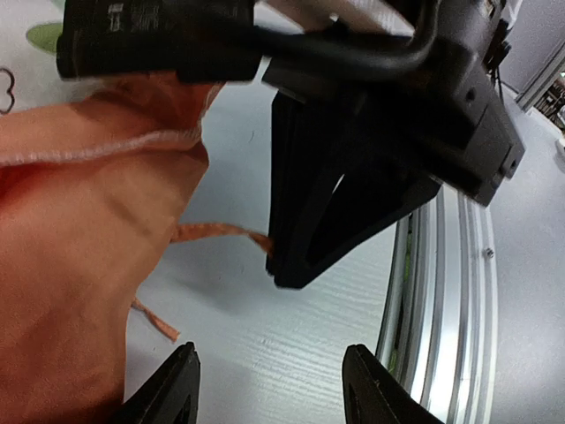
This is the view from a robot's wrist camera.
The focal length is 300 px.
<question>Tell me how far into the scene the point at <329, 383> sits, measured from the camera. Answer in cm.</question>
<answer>approx. 17.3 cm</answer>
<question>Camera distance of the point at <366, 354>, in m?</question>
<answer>approx. 0.082 m</answer>
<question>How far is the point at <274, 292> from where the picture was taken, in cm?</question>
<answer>approx. 19.9 cm</answer>
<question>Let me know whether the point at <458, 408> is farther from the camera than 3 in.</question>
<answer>yes</answer>
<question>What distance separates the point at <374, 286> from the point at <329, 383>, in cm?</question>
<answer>approx. 8.2 cm</answer>
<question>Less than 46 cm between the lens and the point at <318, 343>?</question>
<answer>yes</answer>
